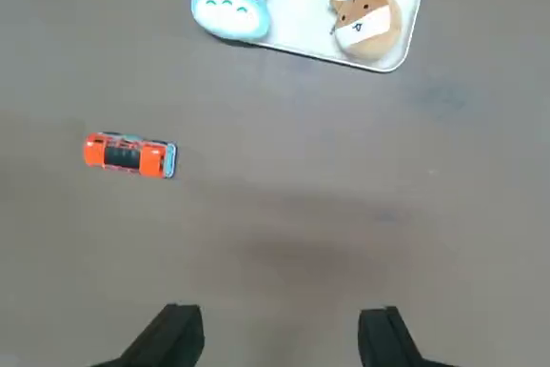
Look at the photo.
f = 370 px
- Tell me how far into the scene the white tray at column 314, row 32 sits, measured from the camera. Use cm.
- 53.4 cm
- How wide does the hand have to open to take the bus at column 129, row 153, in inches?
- 2.0 in
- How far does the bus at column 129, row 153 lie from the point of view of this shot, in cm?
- 50.9 cm
